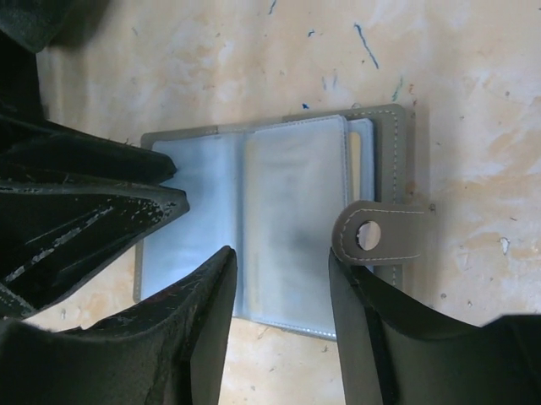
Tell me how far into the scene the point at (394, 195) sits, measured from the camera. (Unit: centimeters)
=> around 15.6 centimeters
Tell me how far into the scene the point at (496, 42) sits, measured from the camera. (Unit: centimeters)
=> around 13.8 centimeters
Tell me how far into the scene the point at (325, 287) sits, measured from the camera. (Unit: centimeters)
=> around 16.6 centimeters
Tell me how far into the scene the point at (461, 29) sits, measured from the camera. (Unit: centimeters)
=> around 14.4 centimeters
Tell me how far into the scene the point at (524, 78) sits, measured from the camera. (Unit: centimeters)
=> around 13.3 centimeters
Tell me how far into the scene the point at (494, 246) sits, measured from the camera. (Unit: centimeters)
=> around 13.9 centimeters
